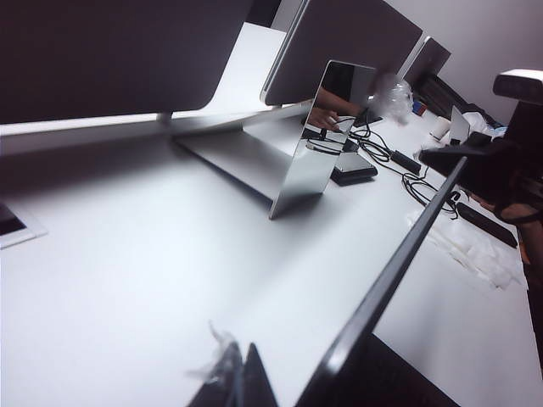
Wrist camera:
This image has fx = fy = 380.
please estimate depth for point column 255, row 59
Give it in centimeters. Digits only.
134.2

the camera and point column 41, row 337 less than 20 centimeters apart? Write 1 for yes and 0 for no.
0

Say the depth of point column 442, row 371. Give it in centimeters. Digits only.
45.4

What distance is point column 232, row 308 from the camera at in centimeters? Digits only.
39.3

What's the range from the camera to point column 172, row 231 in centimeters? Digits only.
44.7

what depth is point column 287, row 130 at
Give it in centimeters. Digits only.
90.2

